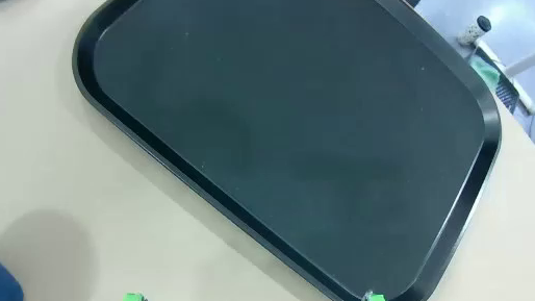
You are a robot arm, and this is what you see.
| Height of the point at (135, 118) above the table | 0.0 inches |
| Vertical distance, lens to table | 10.3 inches |
